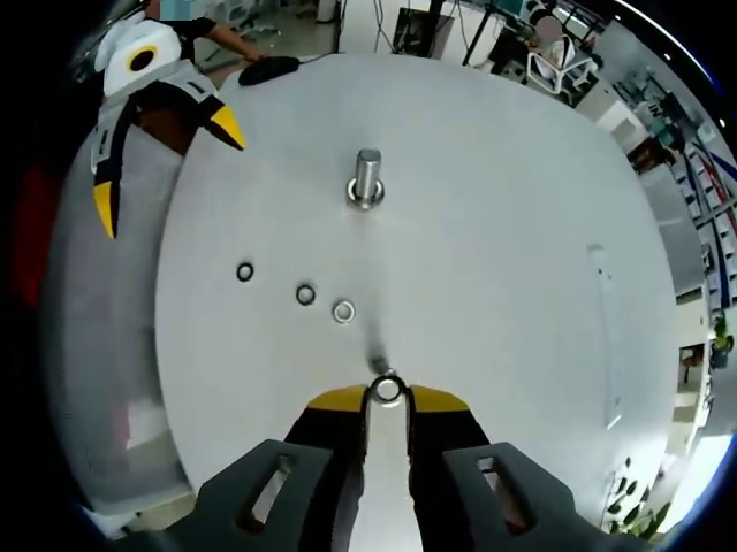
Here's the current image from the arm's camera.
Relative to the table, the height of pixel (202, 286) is 0 centimetres.
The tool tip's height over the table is 7 centimetres.
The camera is 21 centimetres above the table.
